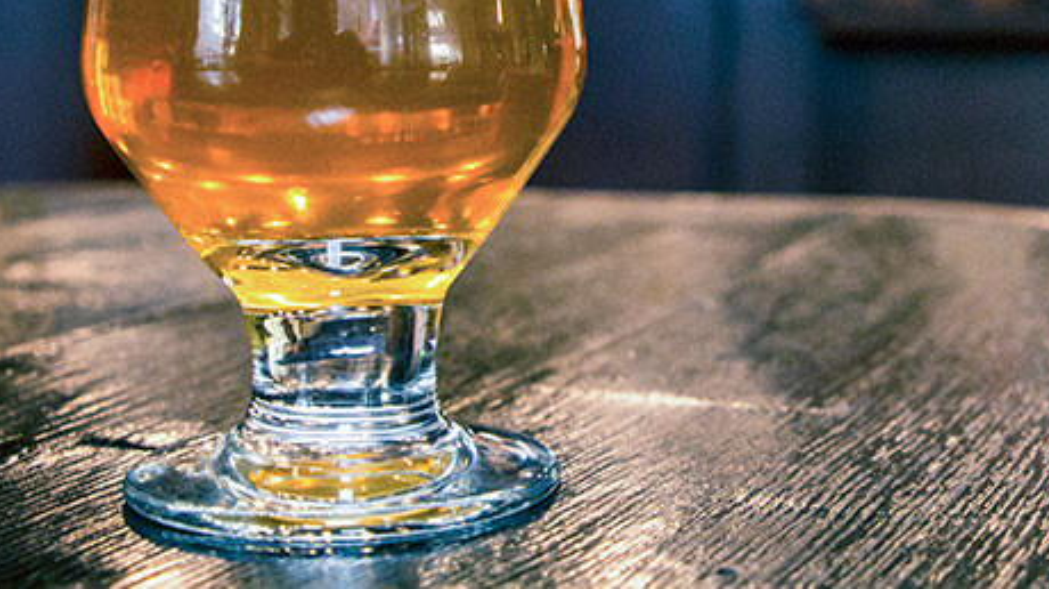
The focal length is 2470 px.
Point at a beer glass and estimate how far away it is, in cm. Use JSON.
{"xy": [336, 42], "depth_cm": 40.7}
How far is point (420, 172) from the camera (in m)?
0.414
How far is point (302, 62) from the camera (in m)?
0.406
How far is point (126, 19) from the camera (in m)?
0.420
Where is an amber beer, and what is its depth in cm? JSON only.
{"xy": [329, 53], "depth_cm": 40.6}
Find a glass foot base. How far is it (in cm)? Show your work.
Position in the image: (343, 517)
Endpoints: (128, 507), (557, 485)
Size in the image = √((557 - 128)² + (507 - 485)²) = 430 px
Actual size ≈ 6.7 cm
Distance from the camera = focal length × actual size / size in the image = 2470 × 6.7 / 430 = 38.5 cm
